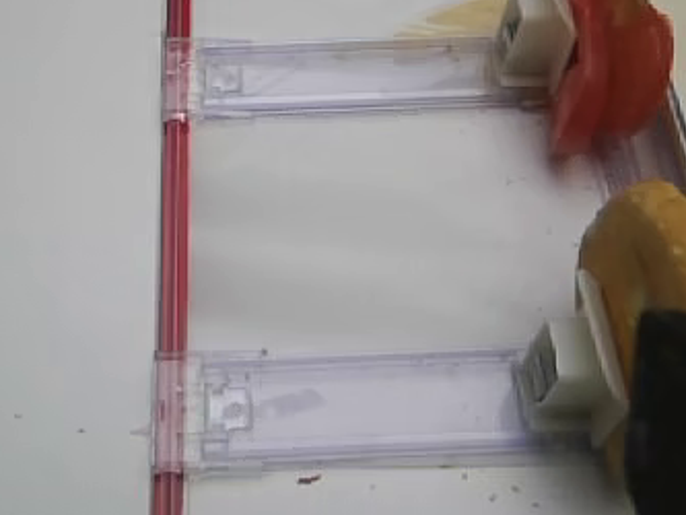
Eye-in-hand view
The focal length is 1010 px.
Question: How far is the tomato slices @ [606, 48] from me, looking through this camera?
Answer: Looks like 14.1 in.

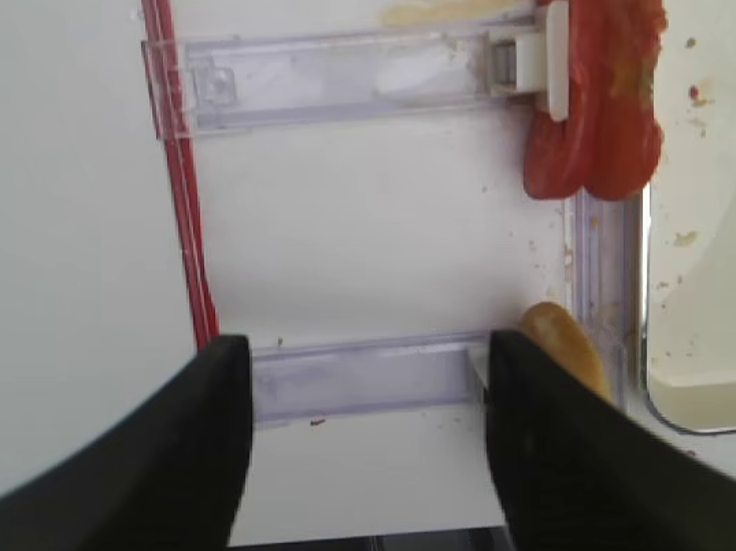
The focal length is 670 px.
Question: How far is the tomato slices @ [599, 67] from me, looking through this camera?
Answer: Looks like 8.8 in.

